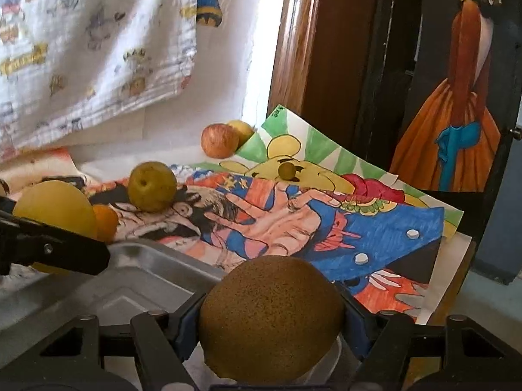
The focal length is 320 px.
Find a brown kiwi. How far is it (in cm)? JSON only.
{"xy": [271, 318], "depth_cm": 10.3}
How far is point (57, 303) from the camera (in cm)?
17.4
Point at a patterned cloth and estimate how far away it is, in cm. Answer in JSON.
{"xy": [54, 32], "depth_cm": 28.6}
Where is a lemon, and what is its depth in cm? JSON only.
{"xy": [54, 213], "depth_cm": 14.1}
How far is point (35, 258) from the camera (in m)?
0.101
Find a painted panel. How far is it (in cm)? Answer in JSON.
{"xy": [467, 75], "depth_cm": 77.3}
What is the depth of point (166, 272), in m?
0.224
